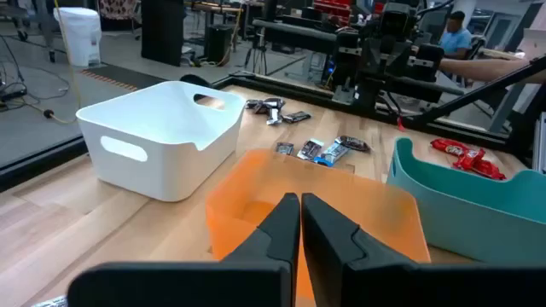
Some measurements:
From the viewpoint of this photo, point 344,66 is 0.550 m away.
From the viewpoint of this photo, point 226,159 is 0.417 m away.
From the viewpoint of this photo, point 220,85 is 0.703 m away.
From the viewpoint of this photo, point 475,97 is 0.620 m away.
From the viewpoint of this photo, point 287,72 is 4.417 m away.
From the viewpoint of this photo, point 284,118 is 0.587 m away.
